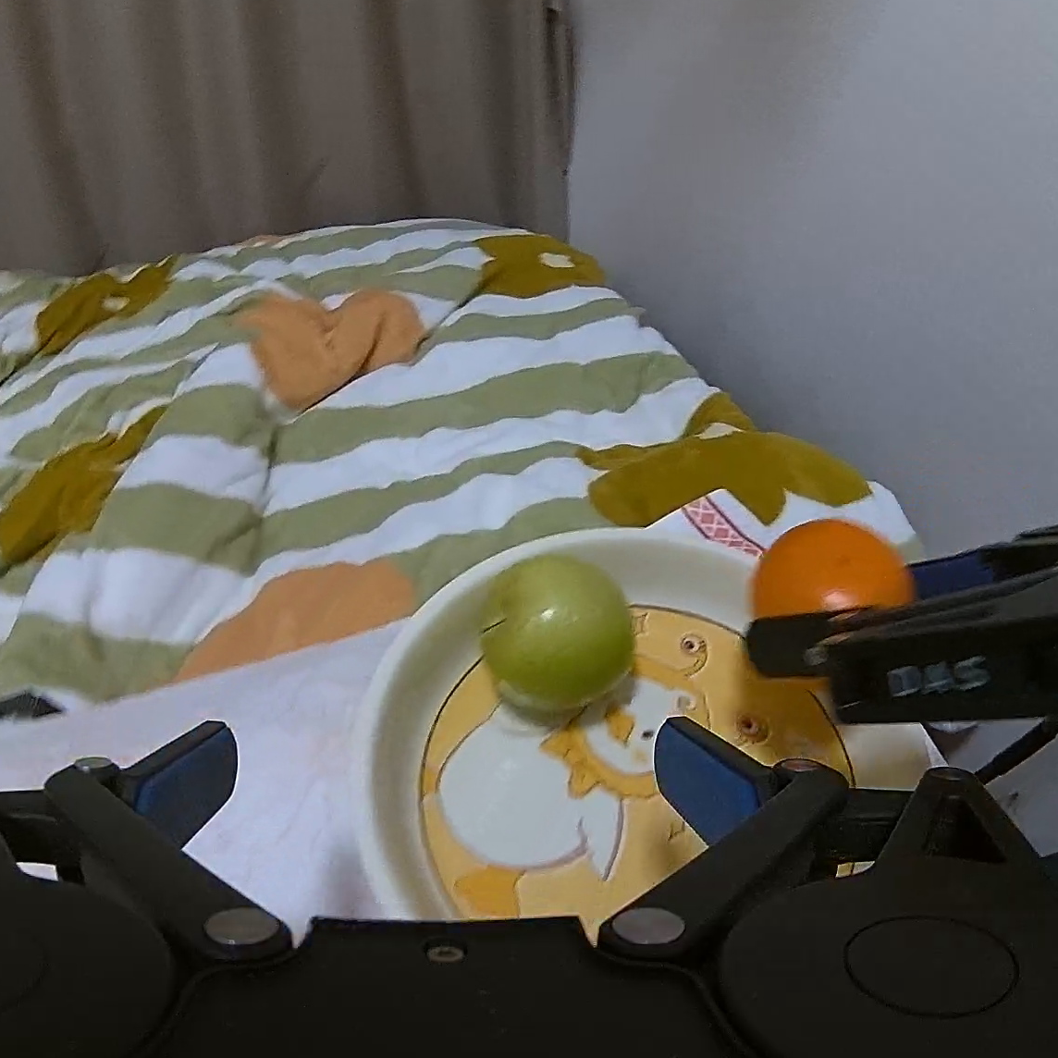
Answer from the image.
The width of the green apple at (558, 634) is 52 mm.
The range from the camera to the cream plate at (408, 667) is 234 mm.
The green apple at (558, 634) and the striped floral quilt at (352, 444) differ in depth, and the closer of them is the green apple.
